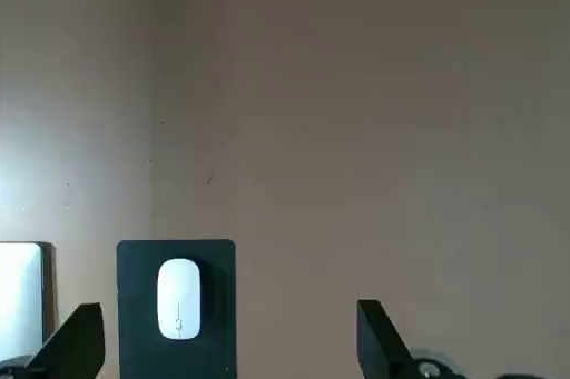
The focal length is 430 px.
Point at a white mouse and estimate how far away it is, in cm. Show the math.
Position in the image: (178, 278)
Edges: (179, 259), (179, 339)
Size in the image = 339 - 259 = 80 px
Real size: about 10.8 cm
Distance = focal length * real size / size in the image = 430 * 10.8 / 80 = 58.0 cm
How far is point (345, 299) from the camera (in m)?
0.596
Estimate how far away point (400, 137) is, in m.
0.588
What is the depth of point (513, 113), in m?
0.589
